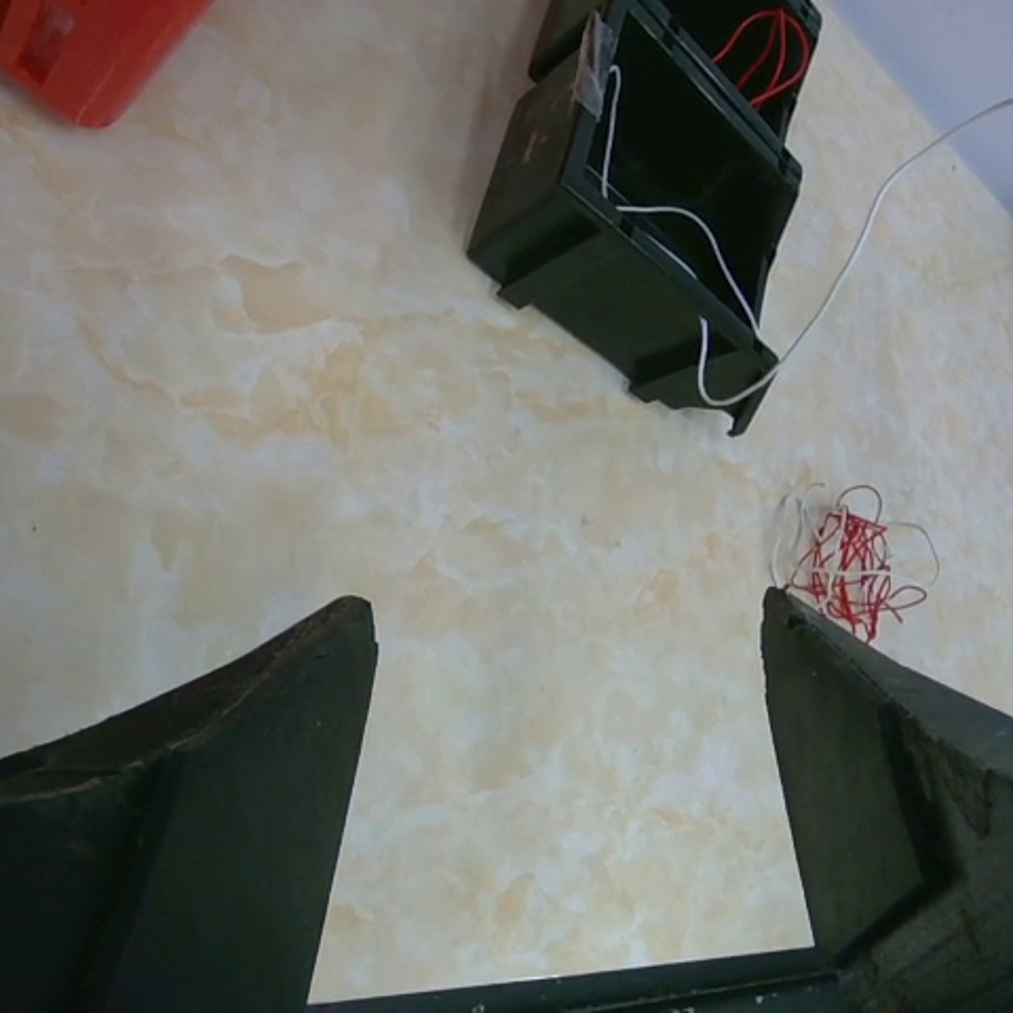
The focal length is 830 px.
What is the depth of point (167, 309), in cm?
28.0
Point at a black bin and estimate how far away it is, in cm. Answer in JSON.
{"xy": [556, 241], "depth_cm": 34.1}
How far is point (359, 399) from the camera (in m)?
0.324
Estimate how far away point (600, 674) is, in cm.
38.4
